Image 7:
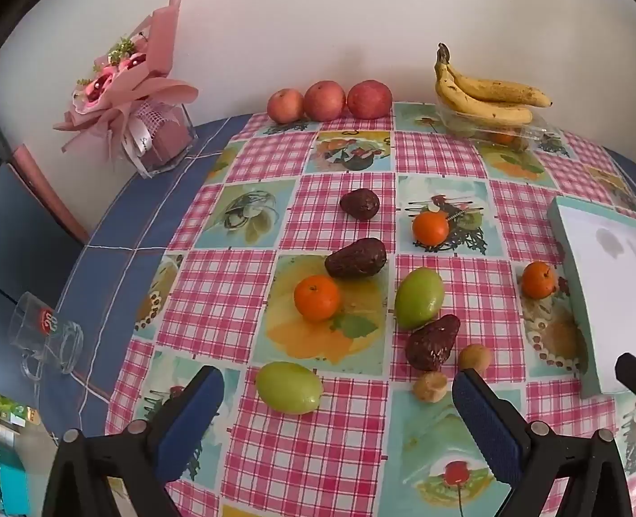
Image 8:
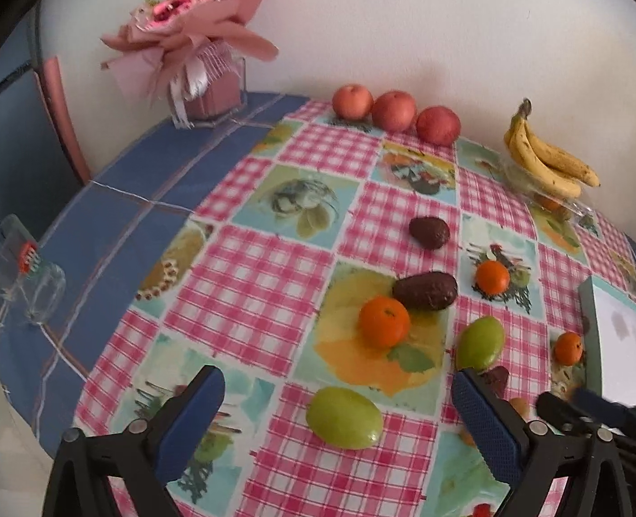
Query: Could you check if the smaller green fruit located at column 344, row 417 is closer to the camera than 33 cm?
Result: Yes
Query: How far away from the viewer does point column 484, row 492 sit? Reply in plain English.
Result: Roughly 12.7 cm.
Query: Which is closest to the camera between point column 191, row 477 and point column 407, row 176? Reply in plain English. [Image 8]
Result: Point column 191, row 477, by the look of it.
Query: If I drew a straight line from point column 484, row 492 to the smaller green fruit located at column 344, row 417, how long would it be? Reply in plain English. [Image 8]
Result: It comes to 14.5 cm.
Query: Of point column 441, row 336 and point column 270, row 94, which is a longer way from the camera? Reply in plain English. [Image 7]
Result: My answer is point column 270, row 94.
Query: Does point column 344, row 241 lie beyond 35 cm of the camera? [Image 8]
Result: No
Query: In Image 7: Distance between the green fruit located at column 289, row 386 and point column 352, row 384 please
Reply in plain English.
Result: Estimated: 5.5 cm.
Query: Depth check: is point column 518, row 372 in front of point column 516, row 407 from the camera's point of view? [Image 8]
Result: No
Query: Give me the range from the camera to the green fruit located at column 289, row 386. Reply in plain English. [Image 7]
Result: About 18.0 cm from the camera.
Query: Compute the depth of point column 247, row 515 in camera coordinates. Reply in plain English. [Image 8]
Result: About 12.2 cm.
